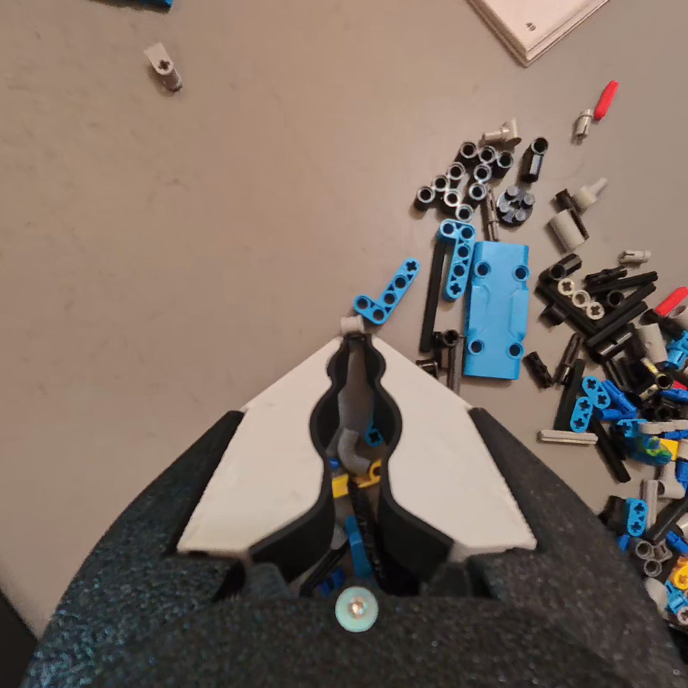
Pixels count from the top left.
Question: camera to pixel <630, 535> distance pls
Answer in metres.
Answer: about 0.140 meters

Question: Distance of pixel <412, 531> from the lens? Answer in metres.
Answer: about 0.065 meters

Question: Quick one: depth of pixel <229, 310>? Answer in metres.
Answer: about 0.159 meters

